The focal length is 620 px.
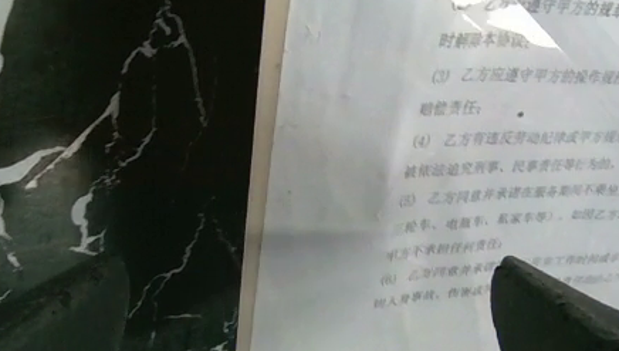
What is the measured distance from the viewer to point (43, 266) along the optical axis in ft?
0.582

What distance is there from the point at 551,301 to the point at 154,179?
0.127 metres

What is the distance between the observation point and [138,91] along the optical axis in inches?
7.15

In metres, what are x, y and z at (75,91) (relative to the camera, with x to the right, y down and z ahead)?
(-0.064, -0.023, 0.169)

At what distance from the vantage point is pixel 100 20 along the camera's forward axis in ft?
0.550

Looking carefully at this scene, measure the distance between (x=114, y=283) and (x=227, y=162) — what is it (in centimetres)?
8.1

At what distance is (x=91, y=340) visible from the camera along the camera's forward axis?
0.123 metres

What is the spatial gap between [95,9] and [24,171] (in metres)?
0.048

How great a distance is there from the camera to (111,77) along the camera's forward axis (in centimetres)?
17.5

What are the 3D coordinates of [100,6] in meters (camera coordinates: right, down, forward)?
(-0.056, -0.045, 0.166)

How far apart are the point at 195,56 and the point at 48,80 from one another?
0.045 metres

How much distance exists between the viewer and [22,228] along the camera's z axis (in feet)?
0.557

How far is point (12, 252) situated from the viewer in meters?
0.170

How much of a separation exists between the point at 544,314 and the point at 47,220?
0.133 metres

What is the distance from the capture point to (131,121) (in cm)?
18.3

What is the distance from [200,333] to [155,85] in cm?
9.5

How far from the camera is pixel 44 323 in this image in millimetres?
102

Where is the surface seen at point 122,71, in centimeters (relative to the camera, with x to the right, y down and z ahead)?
(-5.3, -3.0, 17.7)
